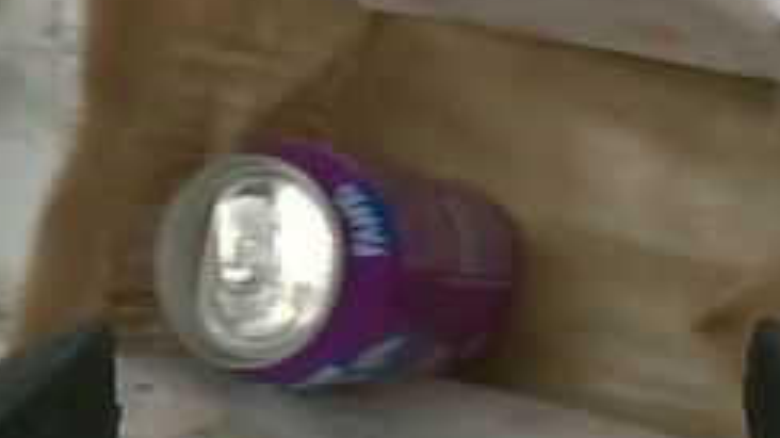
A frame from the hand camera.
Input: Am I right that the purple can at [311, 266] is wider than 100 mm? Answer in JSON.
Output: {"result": false}
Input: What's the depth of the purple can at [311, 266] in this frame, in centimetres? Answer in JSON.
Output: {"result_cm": 31.3}
